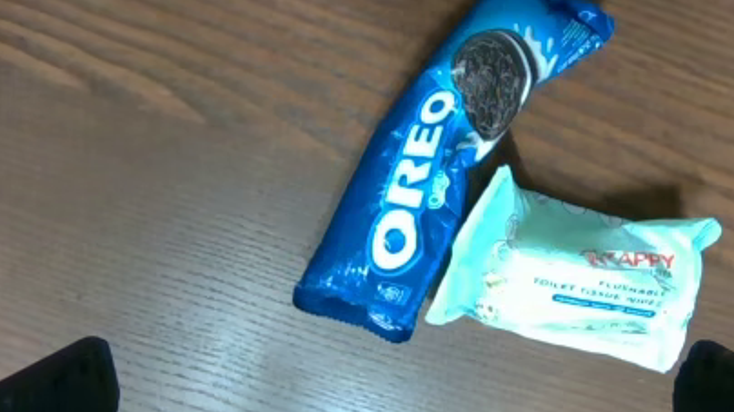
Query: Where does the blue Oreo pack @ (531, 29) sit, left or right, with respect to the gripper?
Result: right
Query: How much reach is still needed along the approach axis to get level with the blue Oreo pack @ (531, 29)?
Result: Close to 19.1 centimetres.
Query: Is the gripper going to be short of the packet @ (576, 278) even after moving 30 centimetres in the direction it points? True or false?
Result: false
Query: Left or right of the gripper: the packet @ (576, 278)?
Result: Right, I think.
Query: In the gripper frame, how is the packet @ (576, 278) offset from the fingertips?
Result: The gripper should go 8.1 centimetres to the right, 8.8 centimetres down and 14.2 centimetres forward.
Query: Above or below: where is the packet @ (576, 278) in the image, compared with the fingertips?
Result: In the image, the packet @ (576, 278) is above the fingertips.
